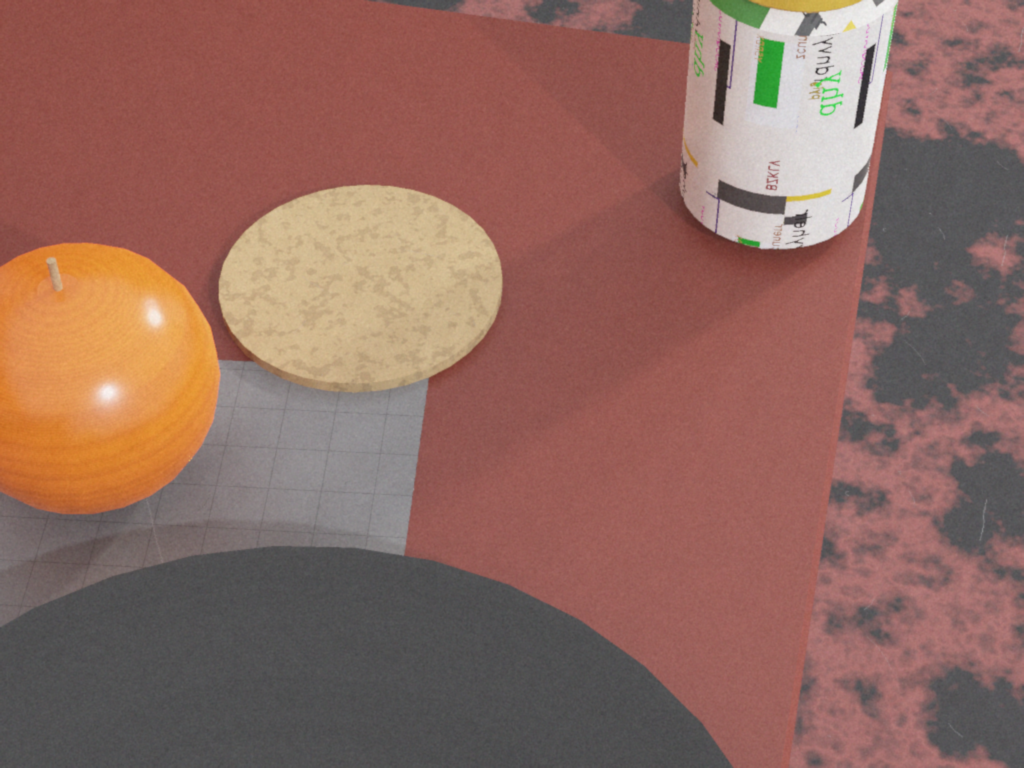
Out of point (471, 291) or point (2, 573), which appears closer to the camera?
point (2, 573)

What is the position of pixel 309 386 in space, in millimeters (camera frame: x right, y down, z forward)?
(-62, 1, 583)

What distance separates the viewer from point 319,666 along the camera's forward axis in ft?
1.64

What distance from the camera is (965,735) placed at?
128.6 cm

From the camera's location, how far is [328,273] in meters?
0.61

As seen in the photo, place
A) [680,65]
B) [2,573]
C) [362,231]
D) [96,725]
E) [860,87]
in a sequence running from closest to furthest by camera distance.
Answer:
[96,725] → [2,573] → [860,87] → [362,231] → [680,65]

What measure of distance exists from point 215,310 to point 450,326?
3.01 inches

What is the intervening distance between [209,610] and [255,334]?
11.6 centimetres

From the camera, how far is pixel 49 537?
544mm

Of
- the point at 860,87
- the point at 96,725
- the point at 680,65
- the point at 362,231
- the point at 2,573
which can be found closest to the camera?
the point at 96,725

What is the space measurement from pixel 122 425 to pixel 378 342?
107 millimetres

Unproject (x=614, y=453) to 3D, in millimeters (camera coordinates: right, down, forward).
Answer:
(30, 21, 565)

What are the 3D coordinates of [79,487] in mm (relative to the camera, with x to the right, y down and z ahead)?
(-117, 28, 513)

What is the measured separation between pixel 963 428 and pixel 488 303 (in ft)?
3.09

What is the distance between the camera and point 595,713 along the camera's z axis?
483 millimetres

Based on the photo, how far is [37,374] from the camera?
1.639 ft

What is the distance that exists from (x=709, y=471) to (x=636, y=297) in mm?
75

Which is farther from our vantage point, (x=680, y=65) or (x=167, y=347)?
(x=680, y=65)

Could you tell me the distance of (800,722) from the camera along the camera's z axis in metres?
1.29

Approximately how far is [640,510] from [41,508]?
17.0 centimetres

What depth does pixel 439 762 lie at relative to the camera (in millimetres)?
486

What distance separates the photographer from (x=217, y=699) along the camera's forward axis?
1.628 ft
